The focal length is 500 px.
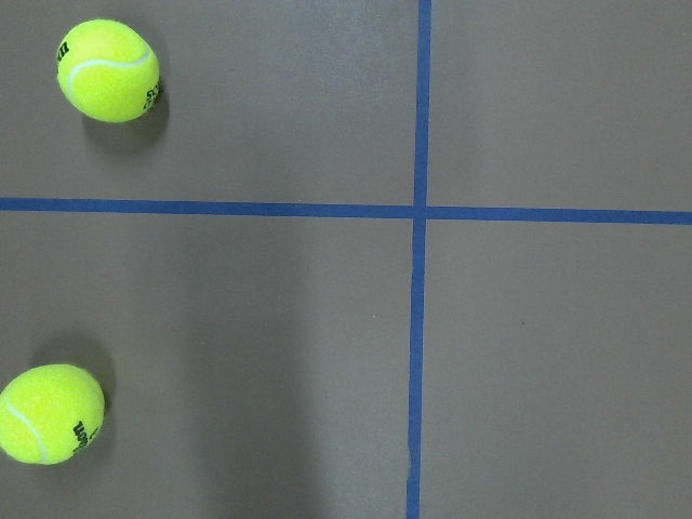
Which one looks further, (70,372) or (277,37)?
(277,37)

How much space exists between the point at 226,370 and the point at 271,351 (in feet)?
0.13

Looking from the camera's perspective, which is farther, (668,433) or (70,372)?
(668,433)

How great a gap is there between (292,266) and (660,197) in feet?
0.96

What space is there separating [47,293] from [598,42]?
1.561 ft

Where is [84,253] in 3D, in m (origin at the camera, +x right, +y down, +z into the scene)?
(-0.205, -0.003, 0.392)

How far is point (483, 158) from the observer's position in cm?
39.0

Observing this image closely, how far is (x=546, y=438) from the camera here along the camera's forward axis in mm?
388

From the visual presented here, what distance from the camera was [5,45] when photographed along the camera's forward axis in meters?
0.39

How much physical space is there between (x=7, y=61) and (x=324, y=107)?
25.6 centimetres

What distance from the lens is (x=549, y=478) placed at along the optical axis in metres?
0.39

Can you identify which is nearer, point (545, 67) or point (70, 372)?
point (70, 372)

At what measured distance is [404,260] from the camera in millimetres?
390

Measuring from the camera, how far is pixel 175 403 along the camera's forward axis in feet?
1.28

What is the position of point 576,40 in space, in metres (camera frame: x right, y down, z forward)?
(0.181, -0.170, 0.390)

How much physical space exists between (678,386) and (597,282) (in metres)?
0.10

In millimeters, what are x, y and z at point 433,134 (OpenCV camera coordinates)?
(68, -96, 391)

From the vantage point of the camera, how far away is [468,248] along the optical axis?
0.39 metres

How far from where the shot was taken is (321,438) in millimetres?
389

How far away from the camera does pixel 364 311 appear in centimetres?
39.0

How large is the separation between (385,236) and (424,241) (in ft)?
0.10
